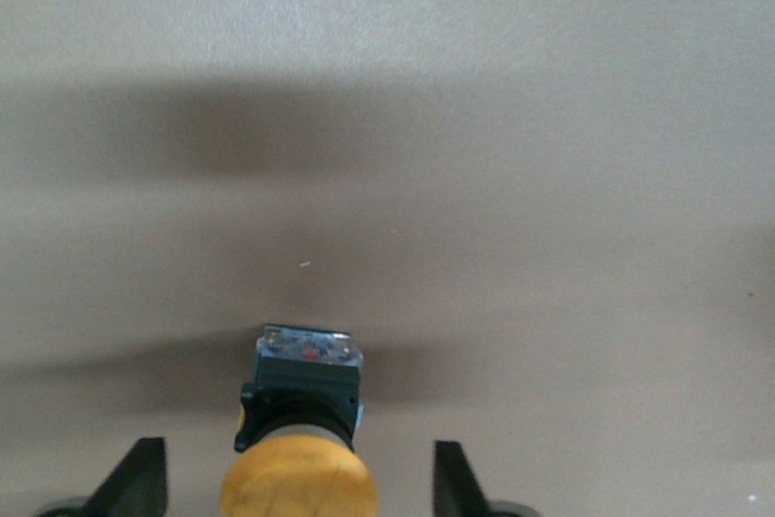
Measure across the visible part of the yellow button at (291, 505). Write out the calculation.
Real size ≈ 3.7 cm
Edge pixels: (221, 505), (376, 505)
Size in pixels = 376 - 221 = 155 px
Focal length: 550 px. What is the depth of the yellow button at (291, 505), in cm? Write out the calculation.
Distance from the camera = focal length · real size / size in pixels = 550 · 3.7 / 155 = 13.1 cm
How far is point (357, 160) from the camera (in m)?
0.183
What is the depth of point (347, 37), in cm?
17.1
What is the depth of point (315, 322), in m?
0.200
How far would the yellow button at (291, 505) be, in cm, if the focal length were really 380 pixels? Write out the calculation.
Distance from the camera = focal length · real size / size in pixels = 380 · 3.7 / 155 = 9.1 cm
